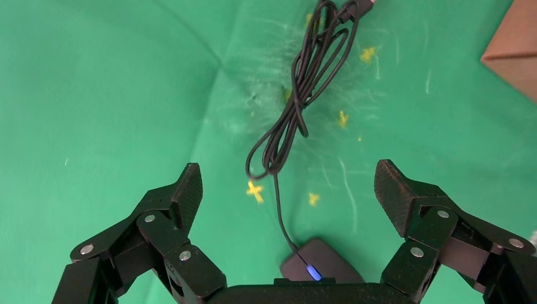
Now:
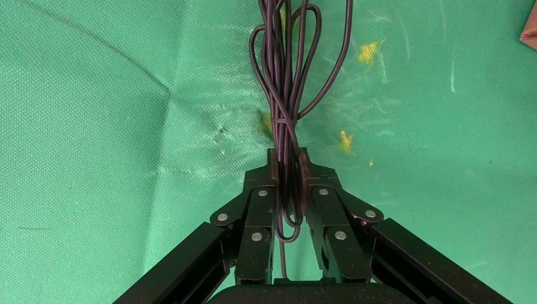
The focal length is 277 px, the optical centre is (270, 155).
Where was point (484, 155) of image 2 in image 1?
[445, 146]
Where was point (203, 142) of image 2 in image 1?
[239, 104]
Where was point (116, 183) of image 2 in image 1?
[171, 126]
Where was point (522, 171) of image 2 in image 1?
[472, 162]
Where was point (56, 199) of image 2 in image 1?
[126, 132]
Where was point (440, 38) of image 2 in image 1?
[422, 50]
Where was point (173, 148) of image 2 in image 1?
[216, 105]
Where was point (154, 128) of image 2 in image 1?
[206, 88]
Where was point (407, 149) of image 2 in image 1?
[388, 132]
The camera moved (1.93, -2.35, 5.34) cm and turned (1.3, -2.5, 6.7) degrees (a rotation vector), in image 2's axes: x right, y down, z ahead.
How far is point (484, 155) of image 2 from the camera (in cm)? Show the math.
Same point in image 1: (445, 146)
Lens distortion: small
With the camera's turn undone = (445, 146) rotated by (-1.3, 2.5, -6.7) degrees = (460, 130)
Parallax in y = 130 - 155 = -25 px
Pixels from centre = 130 - 155 = -25 px
Depth = (focal length * move down - pixels from centre * move ahead) / parallax = (277 * (-2.35) - (-25) * 5.34) / (-25) = (-650.95 - (-133.5)) / (-25) = -517.45 / (-25) = 20.7 cm
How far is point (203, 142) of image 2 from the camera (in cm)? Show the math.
Same point in image 1: (239, 104)
Lens distortion: small
With the camera's turn undone = (239, 104) rotated by (-1.3, 2.5, -6.7) degrees = (246, 114)
Parallax in x = 246 - 203 = 43 px
Pixels from centre = 246 - 270 = -24 px
Depth = (focal length * move right - pixels from centre * move ahead) / parallax = (277 * 1.93 - (-24) * 5.34) / 43 = (534.61 - (-128.16)) / 43 = 662.77 / 43 = 15.4 cm
